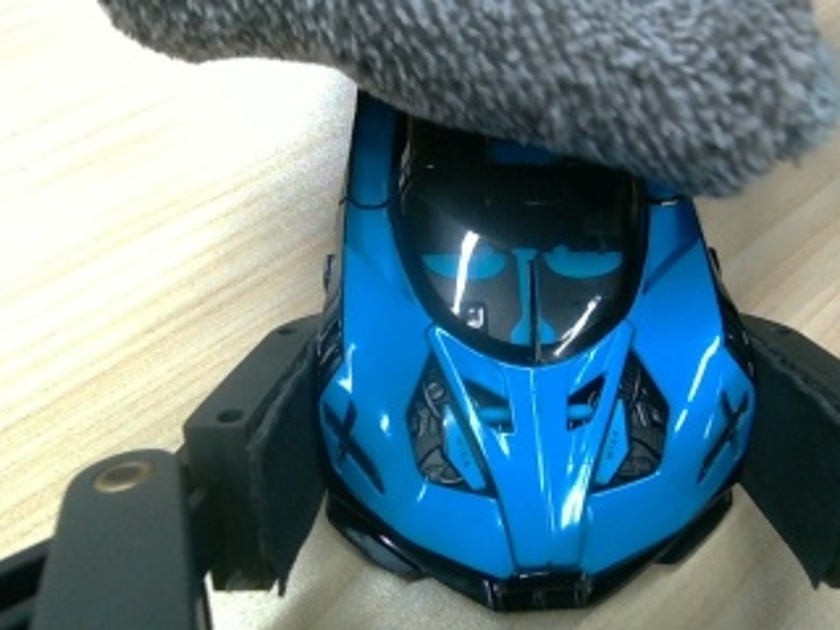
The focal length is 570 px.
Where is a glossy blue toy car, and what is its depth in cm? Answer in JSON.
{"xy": [536, 371], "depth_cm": 7.5}
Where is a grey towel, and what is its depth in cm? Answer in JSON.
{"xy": [678, 90], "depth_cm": 6.7}
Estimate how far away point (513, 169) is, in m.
0.09
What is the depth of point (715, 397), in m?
0.07
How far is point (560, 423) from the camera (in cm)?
7.3
